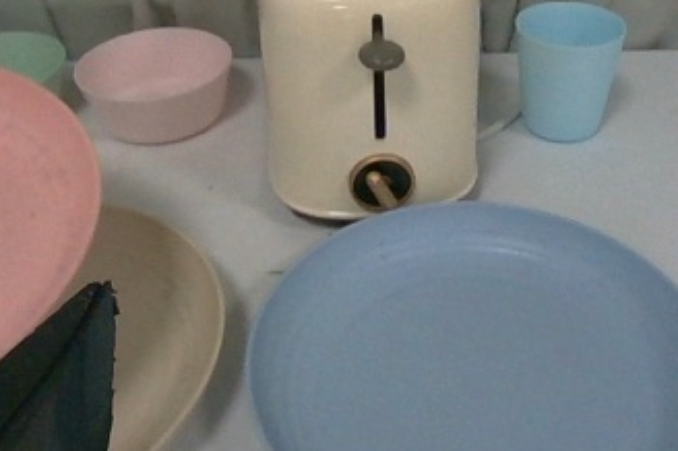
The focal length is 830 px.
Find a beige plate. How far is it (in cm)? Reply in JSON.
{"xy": [168, 288], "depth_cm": 45.9}
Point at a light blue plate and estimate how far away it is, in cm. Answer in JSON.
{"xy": [484, 387], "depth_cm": 40.7}
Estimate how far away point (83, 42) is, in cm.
71.9
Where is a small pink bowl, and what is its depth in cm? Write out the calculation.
Pixel: (127, 71)
Opposite edges: (77, 85), (226, 85)
Size in pixels = 226 − 77 = 149 px
Physical size ≈ 11.2 cm
Distance = focal length × physical size / size in pixels = 830 × 11.2 / 149 = 62.4 cm
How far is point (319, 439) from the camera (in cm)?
38.2
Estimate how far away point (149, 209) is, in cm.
55.4
